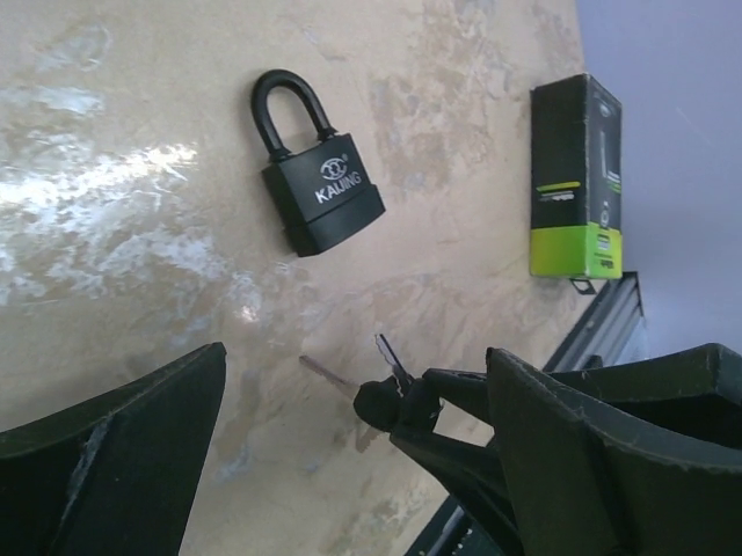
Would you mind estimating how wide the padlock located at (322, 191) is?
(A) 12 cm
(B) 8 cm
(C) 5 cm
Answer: (C) 5 cm
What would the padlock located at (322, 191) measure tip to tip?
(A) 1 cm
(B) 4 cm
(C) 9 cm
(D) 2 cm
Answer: (C) 9 cm
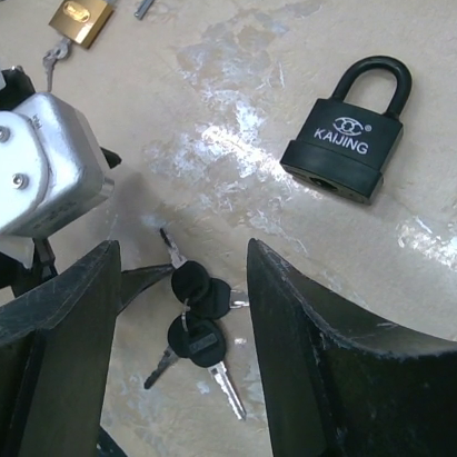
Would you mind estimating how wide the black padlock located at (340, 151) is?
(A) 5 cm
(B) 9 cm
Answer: (A) 5 cm
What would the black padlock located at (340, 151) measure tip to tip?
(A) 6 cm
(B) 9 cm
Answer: (B) 9 cm
